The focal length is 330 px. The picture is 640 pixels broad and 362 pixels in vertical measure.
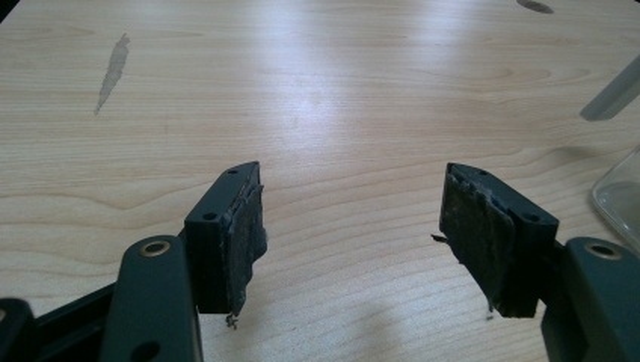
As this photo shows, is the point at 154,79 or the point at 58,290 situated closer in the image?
the point at 58,290

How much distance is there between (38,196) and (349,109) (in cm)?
16.0

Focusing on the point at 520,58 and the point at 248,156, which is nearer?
the point at 248,156

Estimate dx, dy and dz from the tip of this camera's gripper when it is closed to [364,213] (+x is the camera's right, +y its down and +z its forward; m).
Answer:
(0.011, 0.013, 0.040)

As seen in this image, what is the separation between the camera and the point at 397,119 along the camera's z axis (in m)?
0.205

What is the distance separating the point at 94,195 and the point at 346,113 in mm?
137

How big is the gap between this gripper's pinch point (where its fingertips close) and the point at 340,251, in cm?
3.6

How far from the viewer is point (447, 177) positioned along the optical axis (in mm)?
98

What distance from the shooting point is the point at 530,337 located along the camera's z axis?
12.2 centimetres

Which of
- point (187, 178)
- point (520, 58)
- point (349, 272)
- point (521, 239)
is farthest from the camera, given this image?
point (520, 58)

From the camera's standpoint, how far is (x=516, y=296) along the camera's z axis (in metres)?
0.072

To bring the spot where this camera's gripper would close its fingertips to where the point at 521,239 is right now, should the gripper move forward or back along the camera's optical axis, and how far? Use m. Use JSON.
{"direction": "back", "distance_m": 0.044}

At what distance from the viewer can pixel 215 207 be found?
2.86 inches

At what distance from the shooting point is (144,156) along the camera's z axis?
0.155m

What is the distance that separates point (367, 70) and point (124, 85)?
16.1 centimetres

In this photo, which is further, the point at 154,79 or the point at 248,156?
the point at 154,79

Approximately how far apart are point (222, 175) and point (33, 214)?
0.094m

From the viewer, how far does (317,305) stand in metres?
0.119

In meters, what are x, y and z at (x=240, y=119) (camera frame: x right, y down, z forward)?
(-0.044, -0.034, 0.183)

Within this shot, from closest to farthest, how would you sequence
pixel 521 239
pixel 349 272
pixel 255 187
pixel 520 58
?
1. pixel 521 239
2. pixel 255 187
3. pixel 349 272
4. pixel 520 58

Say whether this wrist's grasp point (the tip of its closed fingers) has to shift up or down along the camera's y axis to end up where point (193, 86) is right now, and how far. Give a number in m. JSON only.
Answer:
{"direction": "up", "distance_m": 0.059}

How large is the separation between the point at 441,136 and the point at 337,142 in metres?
0.068

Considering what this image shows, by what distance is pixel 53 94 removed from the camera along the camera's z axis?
0.175 metres

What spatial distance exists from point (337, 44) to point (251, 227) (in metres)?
0.217

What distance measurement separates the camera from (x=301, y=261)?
13.0cm

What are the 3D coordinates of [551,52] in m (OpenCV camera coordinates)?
(0.231, -0.129, 0.324)

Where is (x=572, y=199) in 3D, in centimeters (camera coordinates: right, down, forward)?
(13.9, 1.0, 17.8)
